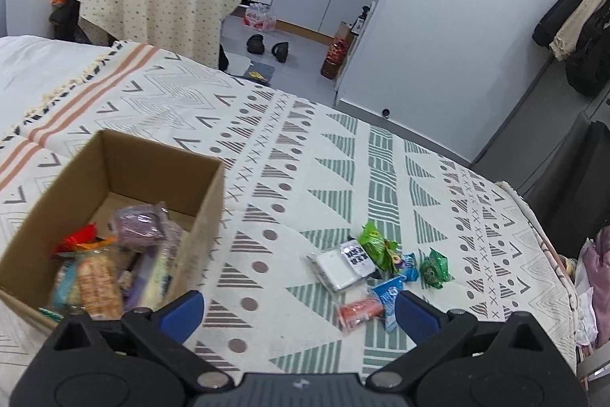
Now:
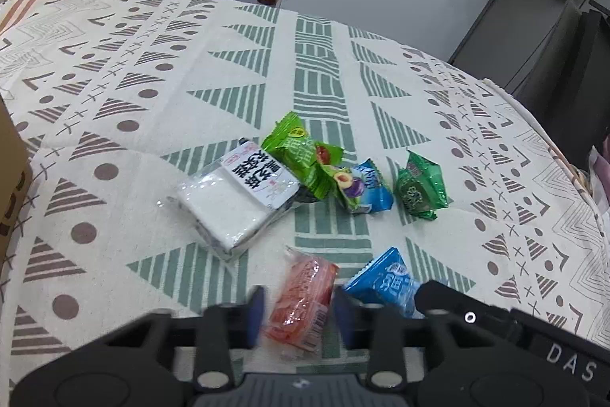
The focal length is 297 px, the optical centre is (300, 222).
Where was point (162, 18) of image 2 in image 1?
[276, 114]
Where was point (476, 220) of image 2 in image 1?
[468, 292]
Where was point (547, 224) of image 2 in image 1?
[525, 299]
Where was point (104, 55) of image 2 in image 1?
[239, 139]
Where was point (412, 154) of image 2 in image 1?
[432, 250]
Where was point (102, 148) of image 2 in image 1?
[265, 219]
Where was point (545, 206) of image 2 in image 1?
[526, 287]
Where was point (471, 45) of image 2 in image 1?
[503, 138]
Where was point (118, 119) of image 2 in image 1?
[270, 201]
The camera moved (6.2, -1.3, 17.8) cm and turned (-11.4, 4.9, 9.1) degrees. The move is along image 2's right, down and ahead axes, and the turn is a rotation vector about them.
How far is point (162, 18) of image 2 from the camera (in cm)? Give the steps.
In image 1: (276, 114)
Lens distortion: too large to triangulate
Depth ≈ 30.2 cm
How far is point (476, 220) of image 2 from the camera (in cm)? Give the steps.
In image 1: (468, 292)
Lens distortion: too large to triangulate
Depth ≈ 25.3 cm
